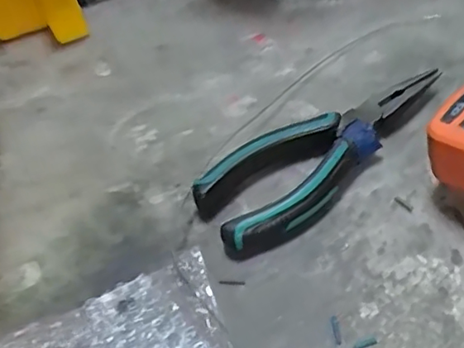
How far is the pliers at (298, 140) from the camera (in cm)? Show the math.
Opposite edges: (207, 217), (430, 70)
Actual size across the line of sight: about 14.6 cm
Size in pixels = sqrt((430 - 207)^2 + (217 - 70)^2) = 267 px
Focal length: about 570 px
Depth = focal length * actual size / size in pixels = 570 * 14.6 / 267 = 31.2 cm
